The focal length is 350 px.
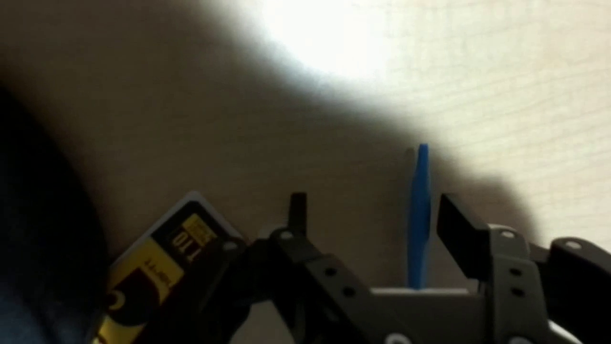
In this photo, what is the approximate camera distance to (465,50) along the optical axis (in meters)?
0.175

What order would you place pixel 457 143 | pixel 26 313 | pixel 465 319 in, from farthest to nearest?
pixel 457 143
pixel 26 313
pixel 465 319

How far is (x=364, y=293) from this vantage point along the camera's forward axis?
3.40 inches

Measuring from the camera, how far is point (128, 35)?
0.158 metres

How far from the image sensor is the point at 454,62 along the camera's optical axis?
0.175m

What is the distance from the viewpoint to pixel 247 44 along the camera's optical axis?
16.4 cm

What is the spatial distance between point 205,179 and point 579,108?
198 mm

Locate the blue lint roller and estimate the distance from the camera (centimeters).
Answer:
(419,225), 17.6 centimeters

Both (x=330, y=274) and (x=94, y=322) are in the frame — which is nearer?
(x=330, y=274)

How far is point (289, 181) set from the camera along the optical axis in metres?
0.173

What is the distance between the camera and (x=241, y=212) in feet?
0.566

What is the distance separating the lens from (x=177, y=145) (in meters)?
0.166

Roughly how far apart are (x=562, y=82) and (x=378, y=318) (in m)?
0.178

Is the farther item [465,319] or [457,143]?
[457,143]

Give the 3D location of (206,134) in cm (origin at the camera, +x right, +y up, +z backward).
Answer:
(-4.8, 1.8, -16.7)

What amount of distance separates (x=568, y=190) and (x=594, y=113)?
4.3 cm

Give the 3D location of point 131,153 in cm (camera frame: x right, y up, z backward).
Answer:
(-8.3, 1.0, -16.4)

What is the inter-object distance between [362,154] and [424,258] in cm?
6.2
